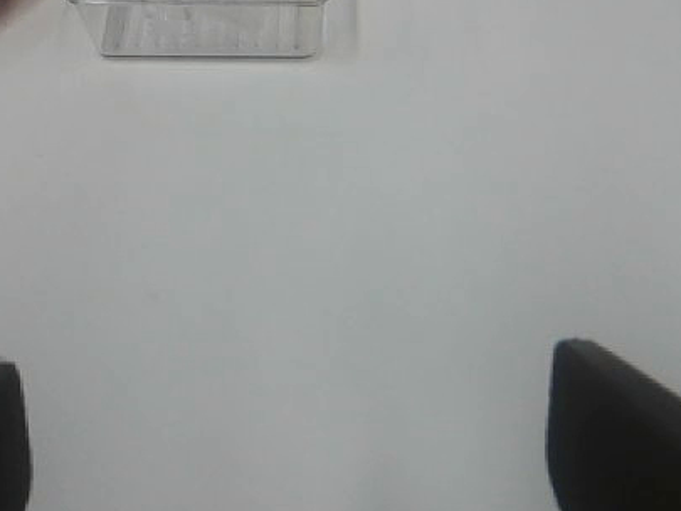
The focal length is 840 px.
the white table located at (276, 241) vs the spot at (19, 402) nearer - The spot at (19, 402).
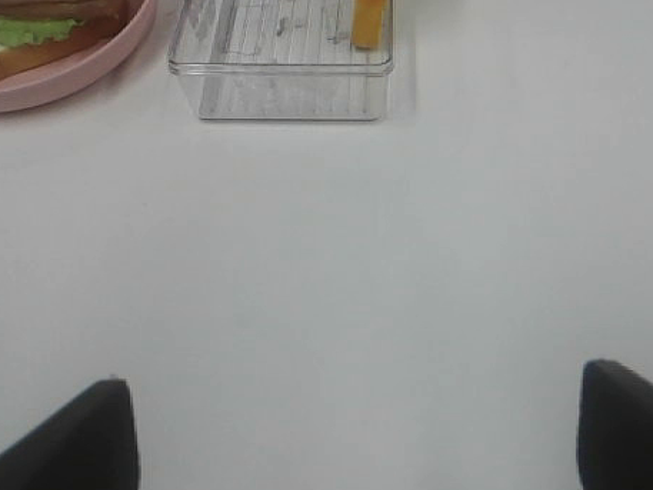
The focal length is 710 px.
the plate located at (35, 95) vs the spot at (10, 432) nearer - The spot at (10, 432).
